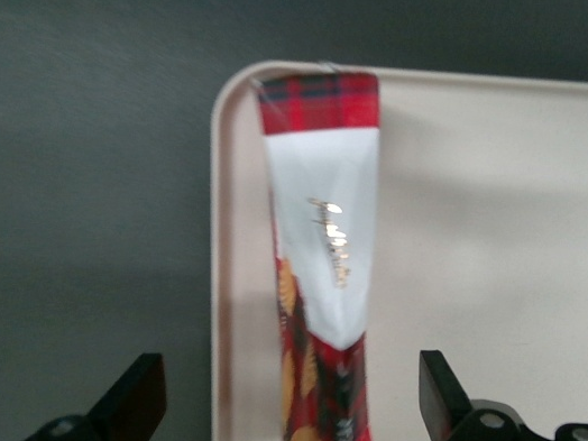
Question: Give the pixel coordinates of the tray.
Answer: <543, 233>

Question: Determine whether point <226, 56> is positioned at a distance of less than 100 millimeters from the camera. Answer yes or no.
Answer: No

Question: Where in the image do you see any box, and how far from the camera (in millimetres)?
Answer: <324, 278>, 146 millimeters

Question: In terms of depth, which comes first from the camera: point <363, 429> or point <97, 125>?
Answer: Point <363, 429>, it seems.

